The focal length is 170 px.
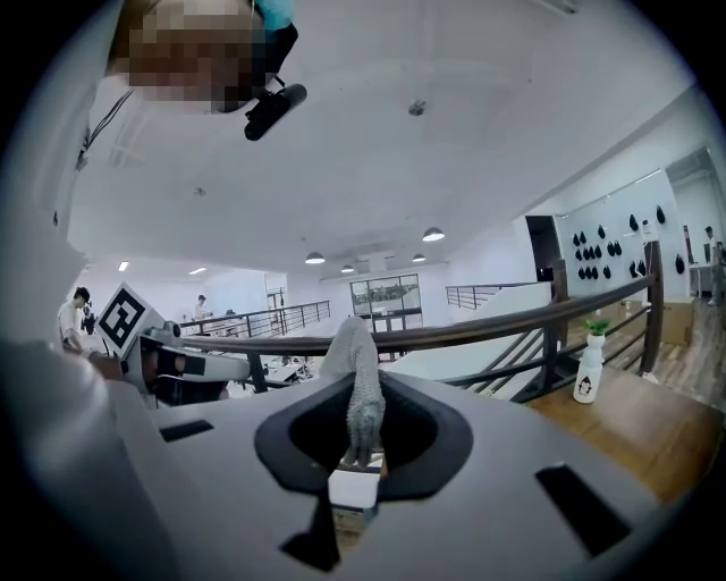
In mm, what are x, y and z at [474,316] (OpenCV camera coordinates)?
(1354, 349, 1948)

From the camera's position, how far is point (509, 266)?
9.789 ft

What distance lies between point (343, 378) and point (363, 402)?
0.058 ft

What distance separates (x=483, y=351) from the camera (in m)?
1.87

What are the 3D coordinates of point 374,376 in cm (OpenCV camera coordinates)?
(0.4, 5.0, 9.1)

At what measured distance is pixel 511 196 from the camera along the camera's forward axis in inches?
84.37

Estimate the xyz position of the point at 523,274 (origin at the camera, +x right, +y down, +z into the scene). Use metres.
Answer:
(3.006, -0.277, 2.626)

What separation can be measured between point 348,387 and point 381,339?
1.783 feet

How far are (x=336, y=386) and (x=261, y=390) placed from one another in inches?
37.96

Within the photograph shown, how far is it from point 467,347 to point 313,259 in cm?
376.8

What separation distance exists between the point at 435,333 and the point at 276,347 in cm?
65.0

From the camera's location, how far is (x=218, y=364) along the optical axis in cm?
13.7

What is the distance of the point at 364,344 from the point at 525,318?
0.73 meters

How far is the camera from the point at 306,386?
78mm

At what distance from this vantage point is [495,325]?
535 millimetres

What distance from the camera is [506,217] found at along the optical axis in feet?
8.10

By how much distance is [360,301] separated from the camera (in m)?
6.65

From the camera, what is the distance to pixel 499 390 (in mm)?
1684
